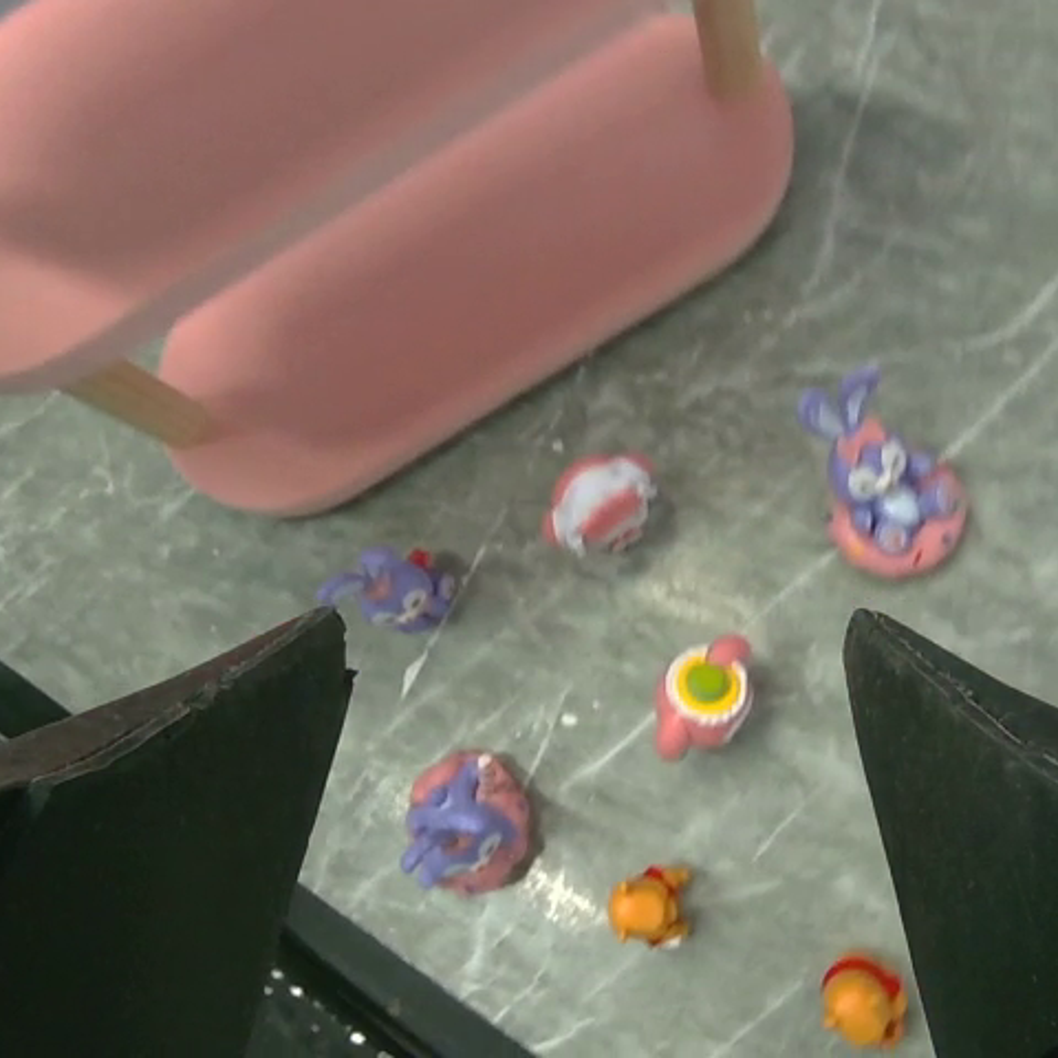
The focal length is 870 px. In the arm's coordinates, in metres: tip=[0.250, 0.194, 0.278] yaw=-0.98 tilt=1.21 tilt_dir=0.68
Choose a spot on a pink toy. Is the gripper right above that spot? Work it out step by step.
Pink toy: pixel (704, 688)
Where the gripper would land: (764, 747)
Offset right in the image ≈ -0.017 m
Offset up in the image ≈ 0.020 m
Image right, in the arm's axes = (cos(yaw), sin(yaw)) = (cos(-0.98), sin(-0.98)) = (0.557, -0.830)
Image up, in the arm's axes = (-sin(yaw), cos(yaw)) = (0.830, 0.557)
Move = offset right × image right + offset up × image up = -0.017 × (0.557, -0.830) + 0.020 × (0.830, 0.557) = (0.007, 0.025) m
Target = tip + move = (0.250, 0.194) + (0.007, 0.025) = (0.257, 0.219) m
Distance to move = √(0.007² + 0.025²) = 0.026 m
Lined up (within 0.02 m)? 0.026 ≥ 0.02, so no
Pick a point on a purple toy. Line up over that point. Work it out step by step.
Purple toy: pixel (404, 594)
Where the gripper would land: (764, 747)
Offset right in the image ≈ -0.159 m
Offset up in the image ≈ 0.070 m
Image right, in the arm's axes = (cos(yaw), sin(yaw)) = (cos(-0.98), sin(-0.98)) = (0.557, -0.830)
Image up, in the arm's axes = (-sin(yaw), cos(yaw)) = (0.830, 0.557)
Move = offset right × image right + offset up × image up = -0.159 × (0.557, -0.830) + 0.070 × (0.830, 0.557) = (-0.030, 0.171) m
Target = tip + move = (0.250, 0.194) + (-0.030, 0.171) = (0.220, 0.365) m
Distance to move = √((-0.030)² + 0.171²) = 0.174 m
Lined up already (within 0.02 m)? 0.174 ≥ 0.02, so no
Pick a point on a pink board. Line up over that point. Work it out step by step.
Pink board: pixel (424, 199)
Where the gripper would land: (764, 747)
Offset right in the image ≈ -0.174 m
Offset up in the image ≈ 0.306 m
Image right, in the arm's axes = (cos(yaw), sin(yaw)) = (cos(-0.98), sin(-0.98)) = (0.557, -0.830)
Image up, in the arm's axes = (-sin(yaw), cos(yaw)) = (0.830, 0.557)
Move = offset right × image right + offset up × image up = -0.174 × (0.557, -0.830) + 0.306 × (0.830, 0.557) = (0.157, 0.315) m
Target = tip + move = (0.250, 0.194) + (0.157, 0.315) = (0.407, 0.509) m
Distance to move = √(0.157² + 0.315²) = 0.352 m
Lined up already (within 0.02 m)? 0.352 ≥ 0.02, so no
